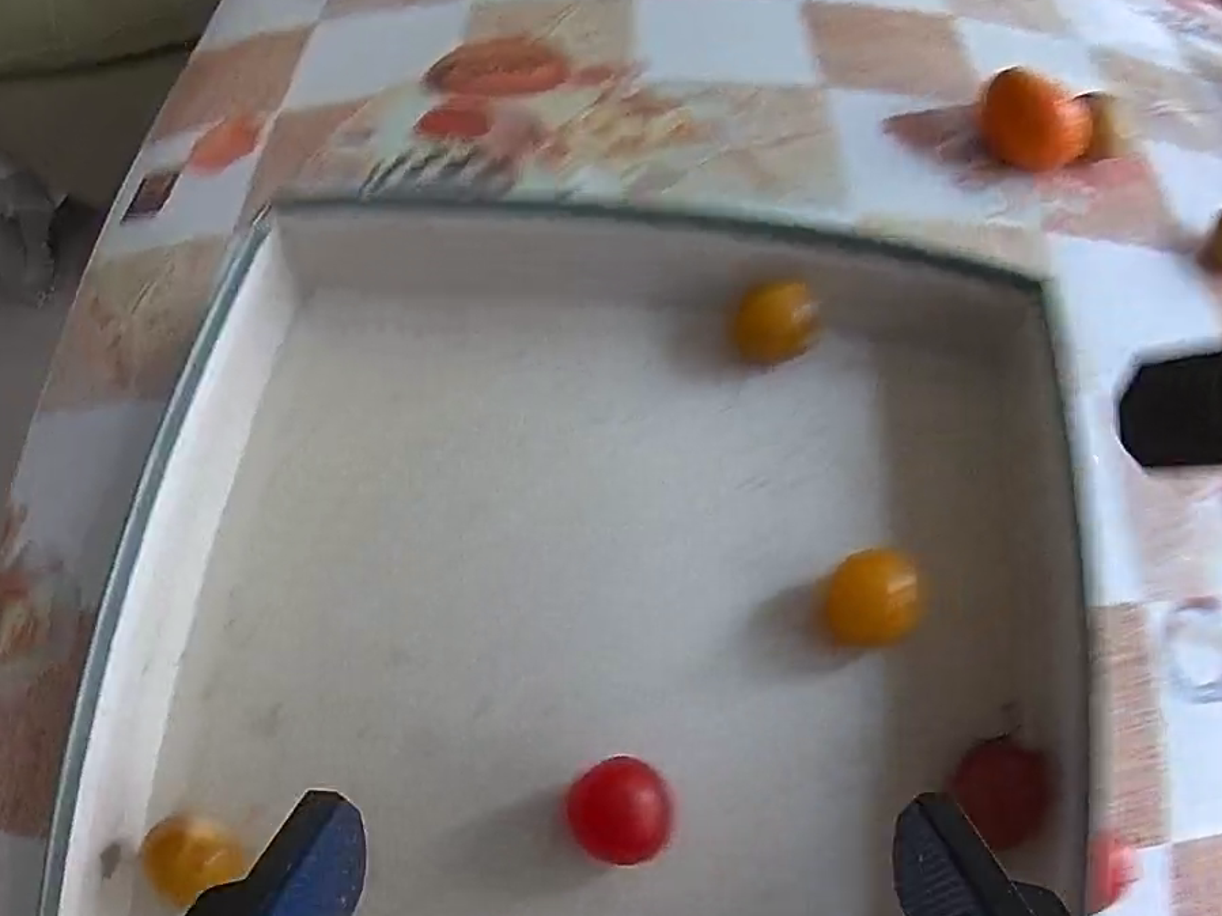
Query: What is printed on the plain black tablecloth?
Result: It's not plain black; it has checks and food pictures.
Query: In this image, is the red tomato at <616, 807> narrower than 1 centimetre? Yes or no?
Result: no
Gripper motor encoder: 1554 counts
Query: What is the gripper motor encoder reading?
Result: 1554 counts
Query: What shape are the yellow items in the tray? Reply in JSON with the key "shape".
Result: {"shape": "round"}
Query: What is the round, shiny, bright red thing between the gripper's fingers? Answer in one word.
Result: Tomato
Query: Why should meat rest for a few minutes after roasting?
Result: Resting helps the meat hold on to its juices when it is cut.
